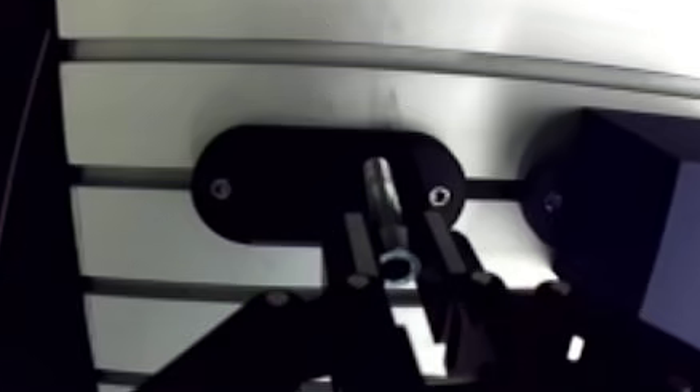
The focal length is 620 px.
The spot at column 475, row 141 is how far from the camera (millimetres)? 239 millimetres.
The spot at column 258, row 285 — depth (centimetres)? 25.5 centimetres.
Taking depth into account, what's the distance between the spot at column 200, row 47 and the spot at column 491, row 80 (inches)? 4.4 inches.
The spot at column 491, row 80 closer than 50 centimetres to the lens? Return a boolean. True
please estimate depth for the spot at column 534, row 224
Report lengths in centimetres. 24.3 centimetres.
